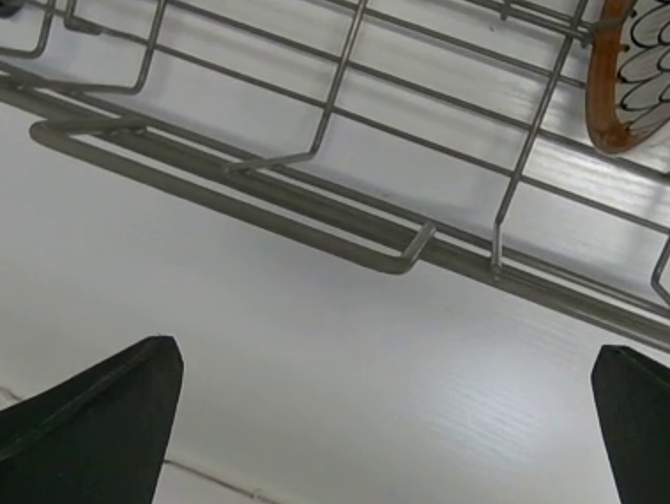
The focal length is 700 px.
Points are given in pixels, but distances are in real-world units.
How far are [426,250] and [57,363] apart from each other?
325mm

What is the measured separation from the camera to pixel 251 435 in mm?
458

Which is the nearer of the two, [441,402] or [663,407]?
[663,407]

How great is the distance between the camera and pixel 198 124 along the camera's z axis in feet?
1.42

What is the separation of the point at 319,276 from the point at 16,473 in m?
0.34

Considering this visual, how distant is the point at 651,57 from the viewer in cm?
30.2

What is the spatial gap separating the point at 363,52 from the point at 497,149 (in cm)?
9.4

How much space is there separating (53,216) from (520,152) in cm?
30.0

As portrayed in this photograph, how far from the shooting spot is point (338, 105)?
0.40 meters

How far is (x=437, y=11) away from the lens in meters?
0.38

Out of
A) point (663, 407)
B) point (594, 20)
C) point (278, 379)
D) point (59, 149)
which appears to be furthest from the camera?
point (278, 379)

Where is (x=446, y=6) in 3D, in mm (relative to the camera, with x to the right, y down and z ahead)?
(61, -135, 378)

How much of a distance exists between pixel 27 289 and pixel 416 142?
280mm

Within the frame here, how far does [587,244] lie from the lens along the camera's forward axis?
0.39 meters

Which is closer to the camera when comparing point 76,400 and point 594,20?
point 76,400

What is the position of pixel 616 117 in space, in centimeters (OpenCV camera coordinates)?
(12.1, -5.8, 29.0)

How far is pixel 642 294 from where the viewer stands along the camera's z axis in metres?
0.39

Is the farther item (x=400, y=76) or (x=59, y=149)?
(x=400, y=76)

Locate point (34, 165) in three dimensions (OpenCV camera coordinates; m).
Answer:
(-0.193, -0.056, 0.464)

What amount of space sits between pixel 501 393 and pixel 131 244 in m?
0.25

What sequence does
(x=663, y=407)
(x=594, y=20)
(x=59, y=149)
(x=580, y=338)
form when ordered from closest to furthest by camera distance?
(x=663, y=407)
(x=59, y=149)
(x=594, y=20)
(x=580, y=338)

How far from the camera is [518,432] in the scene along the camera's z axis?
419mm

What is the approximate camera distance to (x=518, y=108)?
38.0 centimetres
